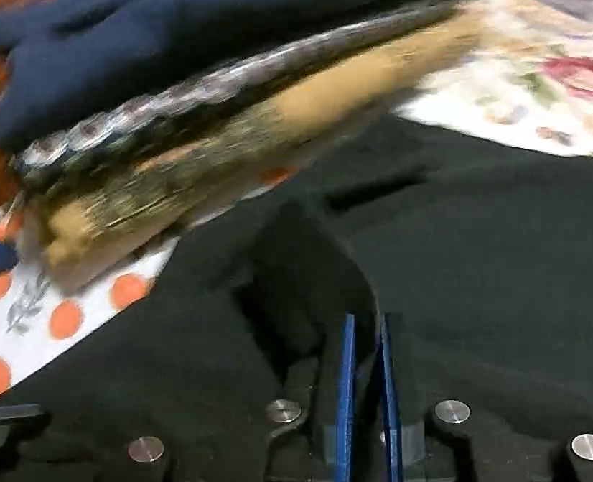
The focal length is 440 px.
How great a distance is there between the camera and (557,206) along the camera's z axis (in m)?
0.197

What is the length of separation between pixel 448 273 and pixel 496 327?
0.031m

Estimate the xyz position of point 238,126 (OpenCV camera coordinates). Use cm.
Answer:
(-2.8, -5.4, 21.3)

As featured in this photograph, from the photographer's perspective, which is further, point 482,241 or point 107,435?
point 482,241

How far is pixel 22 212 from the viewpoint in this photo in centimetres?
22.7

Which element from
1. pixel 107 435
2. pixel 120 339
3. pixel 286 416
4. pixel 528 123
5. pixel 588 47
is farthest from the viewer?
pixel 588 47

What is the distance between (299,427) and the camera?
7.4cm

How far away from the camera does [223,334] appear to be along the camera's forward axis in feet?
0.527

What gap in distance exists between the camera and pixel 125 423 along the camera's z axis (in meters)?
0.135

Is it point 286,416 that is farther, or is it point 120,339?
point 120,339

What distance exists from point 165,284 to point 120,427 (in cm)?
6.4

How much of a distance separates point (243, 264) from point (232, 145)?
0.199 ft

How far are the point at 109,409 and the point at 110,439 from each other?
0.012 metres

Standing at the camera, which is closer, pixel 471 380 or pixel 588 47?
pixel 471 380

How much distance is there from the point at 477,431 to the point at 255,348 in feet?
0.326

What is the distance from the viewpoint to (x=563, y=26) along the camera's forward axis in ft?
2.984

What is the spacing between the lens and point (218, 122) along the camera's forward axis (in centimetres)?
21.1

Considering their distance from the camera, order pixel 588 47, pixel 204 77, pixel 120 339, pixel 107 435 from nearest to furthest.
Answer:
pixel 107 435 → pixel 120 339 → pixel 204 77 → pixel 588 47

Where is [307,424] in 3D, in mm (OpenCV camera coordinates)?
(1, 31, 75)

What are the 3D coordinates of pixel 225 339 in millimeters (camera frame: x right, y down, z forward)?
(-25, 35, 159)

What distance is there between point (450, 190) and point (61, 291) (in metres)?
0.189

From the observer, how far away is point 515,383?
0.139m

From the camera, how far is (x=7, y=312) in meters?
0.184
